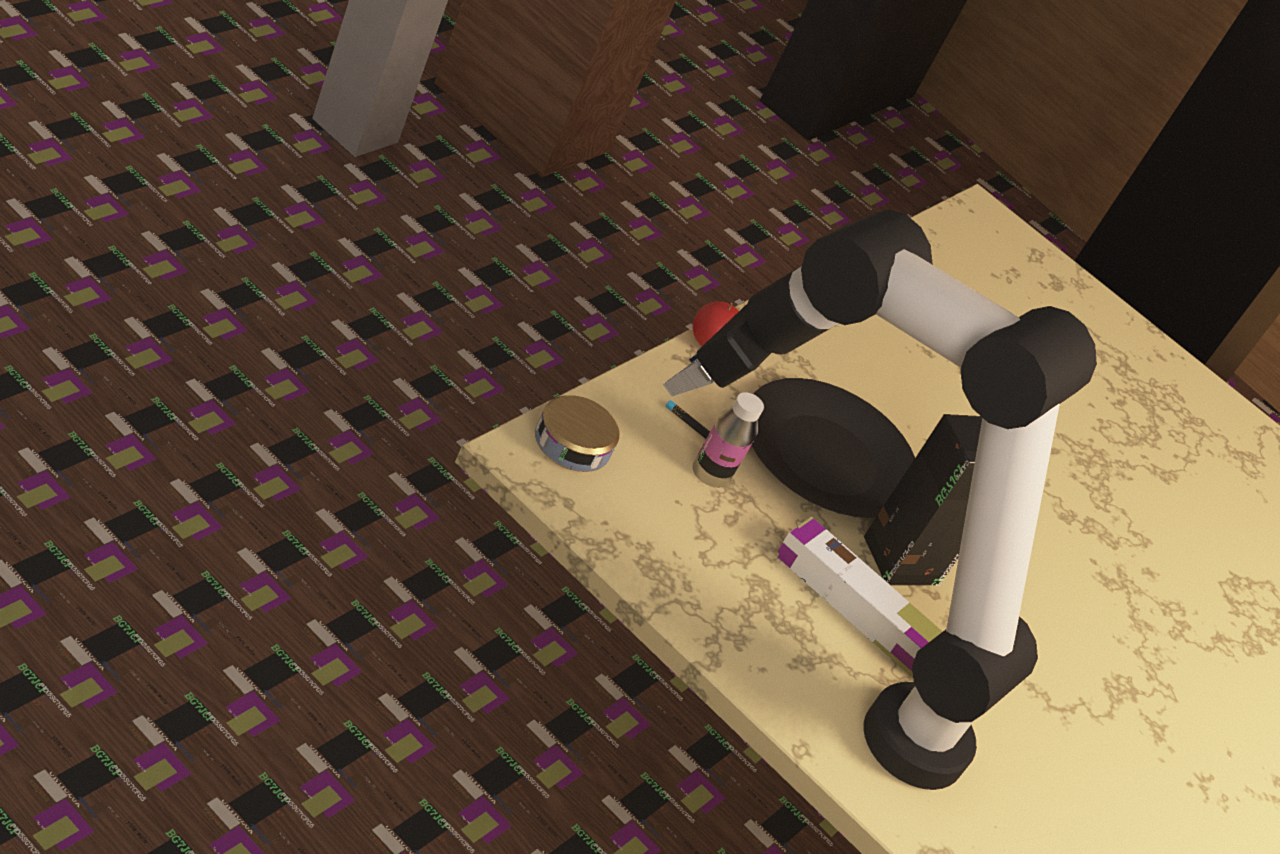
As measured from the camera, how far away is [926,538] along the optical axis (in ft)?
6.66

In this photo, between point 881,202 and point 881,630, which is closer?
point 881,630

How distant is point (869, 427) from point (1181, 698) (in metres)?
0.46

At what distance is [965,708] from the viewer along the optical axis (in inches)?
70.99

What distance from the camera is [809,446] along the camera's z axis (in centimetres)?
218.8

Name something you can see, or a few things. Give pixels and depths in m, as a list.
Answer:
- pencil (687, 419): 2.139 m
- plate (830, 446): 2.202 m

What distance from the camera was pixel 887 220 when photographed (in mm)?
1762

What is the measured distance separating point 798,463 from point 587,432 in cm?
27.1

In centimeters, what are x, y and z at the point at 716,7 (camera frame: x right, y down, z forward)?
(18.0, -98.6, 457.1)

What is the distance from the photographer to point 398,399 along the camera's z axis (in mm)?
3233

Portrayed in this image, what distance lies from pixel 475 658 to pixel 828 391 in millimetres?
884

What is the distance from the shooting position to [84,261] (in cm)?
319.4

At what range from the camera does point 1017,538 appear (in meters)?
1.74

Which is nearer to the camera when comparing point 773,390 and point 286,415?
point 773,390

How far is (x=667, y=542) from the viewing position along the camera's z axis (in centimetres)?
200.0

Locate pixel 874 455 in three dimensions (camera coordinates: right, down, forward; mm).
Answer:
(267, 32, 2218)

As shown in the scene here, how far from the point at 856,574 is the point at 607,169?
2057 mm

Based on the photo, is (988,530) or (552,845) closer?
(988,530)
